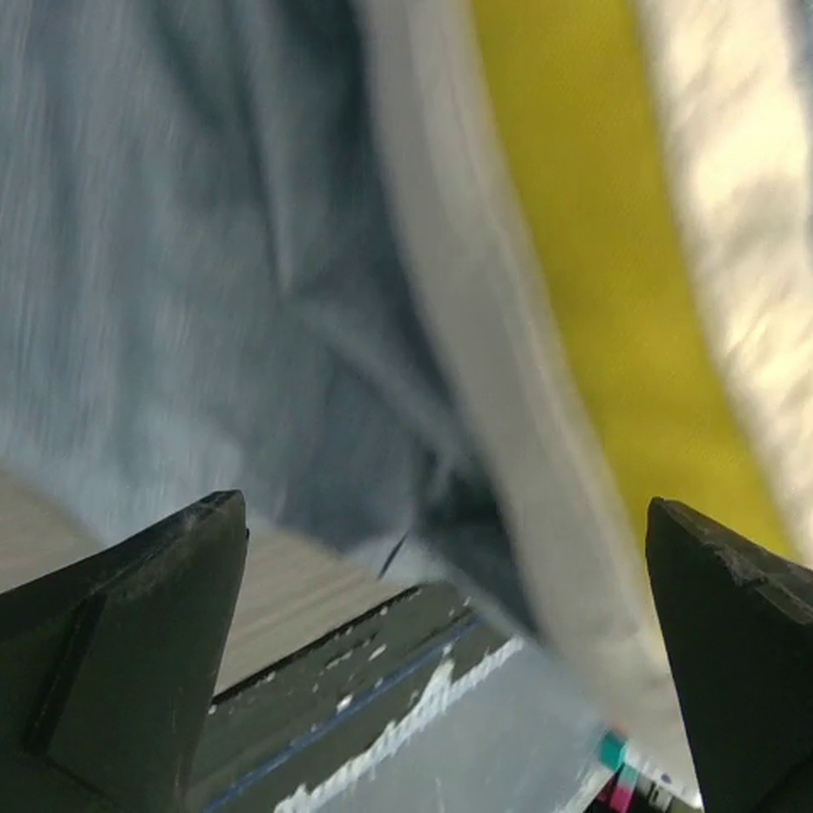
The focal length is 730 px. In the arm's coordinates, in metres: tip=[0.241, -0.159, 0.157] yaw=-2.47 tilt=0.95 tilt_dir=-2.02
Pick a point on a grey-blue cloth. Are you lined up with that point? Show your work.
Grey-blue cloth: pixel (158, 339)
Going straight down, the gripper lands at: (87, 330)
Error right in the picture: about 0.023 m
Error up in the picture: about -0.012 m
Picture right, in the arm's axes = (cos(yaw), sin(yaw)) = (cos(-2.47), sin(-2.47)) = (-0.783, -0.622)
Picture up, in the arm's axes = (-sin(yaw), cos(yaw)) = (0.622, -0.783)
Move = error right * picture right + error up * picture up = 0.023 * (-0.783, -0.622) + (-0.012) * (0.622, -0.783) = (-0.025, -0.005) m
Target = tip + move = (0.241, -0.159) + (-0.025, -0.005) = (0.216, -0.164) m
Length of the move = sqrt((-0.025)^2 + (-0.005)^2) = 0.025 m
Lined up (within 0.02 m)? 0.025 >= 0.02, so no
